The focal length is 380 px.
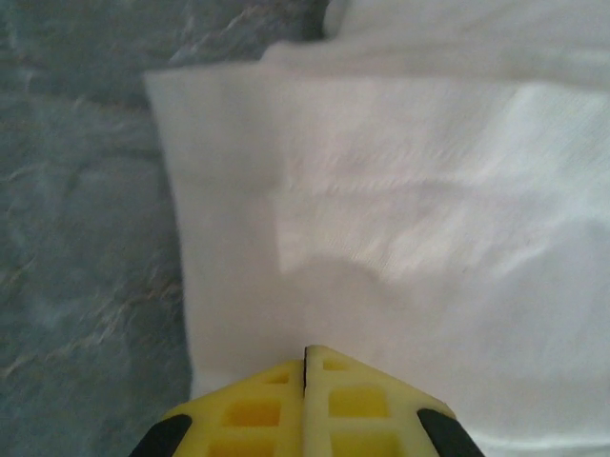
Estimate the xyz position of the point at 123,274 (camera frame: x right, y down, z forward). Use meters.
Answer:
(-0.047, 0.012, 0.099)

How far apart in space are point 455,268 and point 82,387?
106 mm

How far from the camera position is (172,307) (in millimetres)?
103

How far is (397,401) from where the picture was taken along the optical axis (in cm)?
6.6

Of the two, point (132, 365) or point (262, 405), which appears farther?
point (132, 365)

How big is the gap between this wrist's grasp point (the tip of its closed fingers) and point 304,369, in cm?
1.4

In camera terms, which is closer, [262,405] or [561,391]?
[262,405]

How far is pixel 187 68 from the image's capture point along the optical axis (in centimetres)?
9.6

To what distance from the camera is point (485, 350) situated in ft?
0.345

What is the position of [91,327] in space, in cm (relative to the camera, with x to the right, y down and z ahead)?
(-5.6, 2.6, 10.0)

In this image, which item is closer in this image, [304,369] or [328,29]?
[304,369]

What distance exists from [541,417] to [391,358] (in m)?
0.048

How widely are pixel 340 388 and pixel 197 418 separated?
2.7 cm

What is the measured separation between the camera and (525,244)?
0.101 m

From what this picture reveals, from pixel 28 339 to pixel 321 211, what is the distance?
0.273ft

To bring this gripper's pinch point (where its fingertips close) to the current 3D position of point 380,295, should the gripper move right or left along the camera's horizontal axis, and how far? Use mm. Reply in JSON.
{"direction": "right", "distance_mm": 20}

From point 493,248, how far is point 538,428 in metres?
0.055

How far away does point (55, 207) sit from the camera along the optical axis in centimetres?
9.4

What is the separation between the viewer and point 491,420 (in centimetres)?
10.5

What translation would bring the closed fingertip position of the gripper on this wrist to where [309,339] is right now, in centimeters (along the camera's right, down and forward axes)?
(0.1, -0.5, 0.7)

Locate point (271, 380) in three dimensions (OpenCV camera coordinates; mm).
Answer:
(-6, 31, 77)

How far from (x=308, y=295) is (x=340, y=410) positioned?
33 mm

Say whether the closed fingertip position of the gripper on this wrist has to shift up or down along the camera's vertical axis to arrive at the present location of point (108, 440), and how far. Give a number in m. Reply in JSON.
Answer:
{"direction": "down", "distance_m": 0.025}

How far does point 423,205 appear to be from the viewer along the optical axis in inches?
3.71

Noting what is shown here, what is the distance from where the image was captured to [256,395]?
0.071 metres
